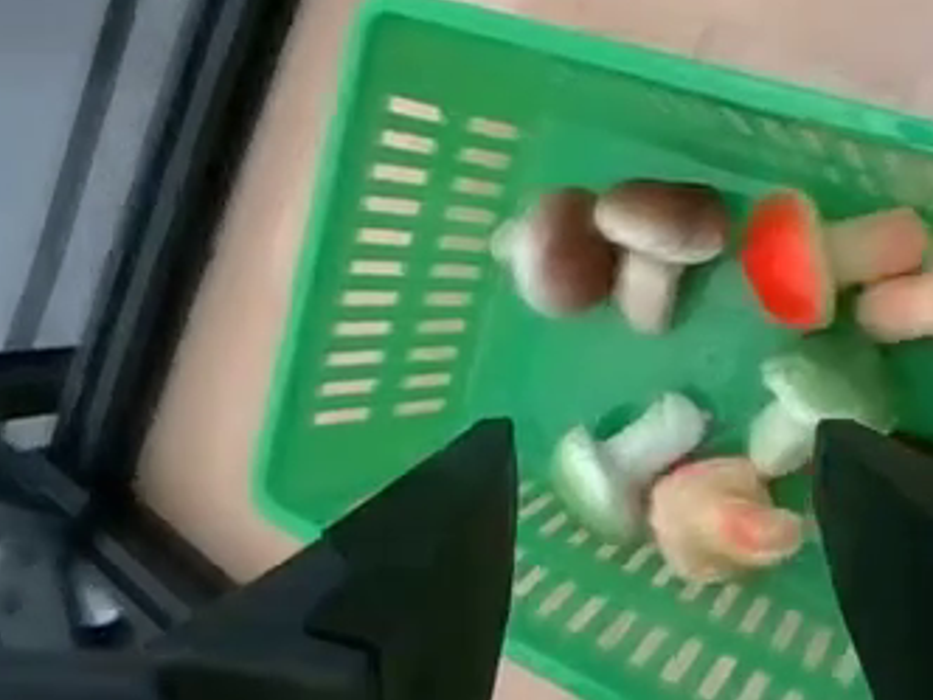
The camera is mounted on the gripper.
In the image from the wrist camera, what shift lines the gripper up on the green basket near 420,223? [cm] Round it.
Left: 5 cm, up: 0 cm.

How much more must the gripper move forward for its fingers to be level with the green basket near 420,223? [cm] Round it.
10 cm.

